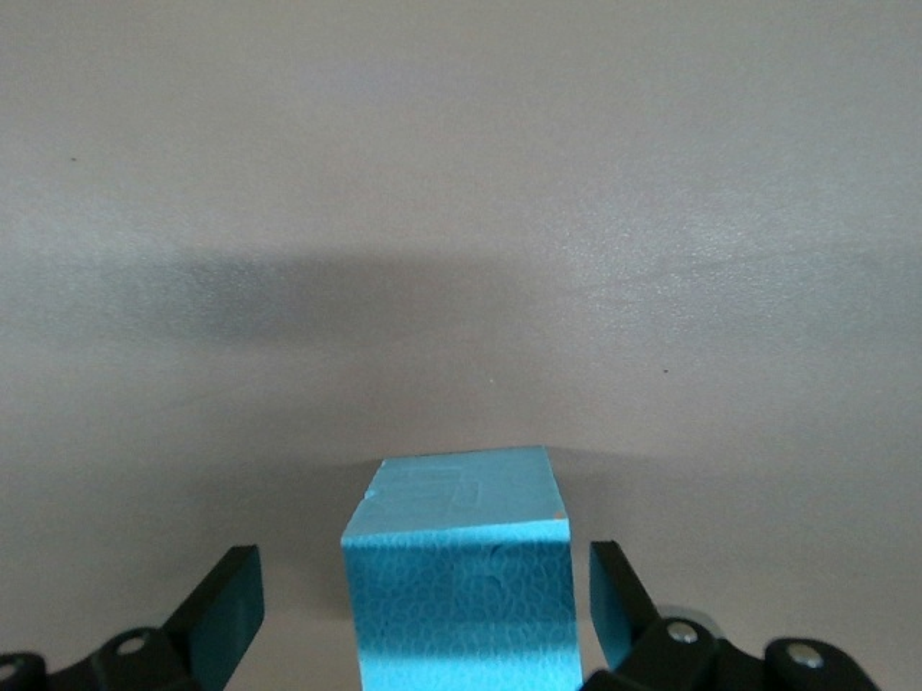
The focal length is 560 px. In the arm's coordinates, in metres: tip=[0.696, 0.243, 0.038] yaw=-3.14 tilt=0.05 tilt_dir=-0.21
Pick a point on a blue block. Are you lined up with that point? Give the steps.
Blue block: pixel (461, 573)
Going straight down, the gripper lands at: (427, 550)
Gap right in the image ≈ 0.011 m
Gap up in the image ≈ 0.003 m
Image right, in the arm's axes = (cos(yaw), sin(yaw)) = (cos(-3.14), sin(-3.14)) = (-1.000, -0.002)
Image up, in the arm's axes = (-sin(yaw), cos(yaw)) = (0.002, -1.000)
Move = gap right × image right + gap up × image up = 0.011 × (-1.000, -0.002) + 0.003 × (0.002, -1.000) = (-0.011, -0.003) m
Target = tip + move = (0.696, 0.243) + (-0.011, -0.003) = (0.685, 0.240) m
Length of the move = √((-0.011)² + (-0.003)²) = 0.011 m
Lined up (within 0.02 m)? 0.011 < 0.02, so yes
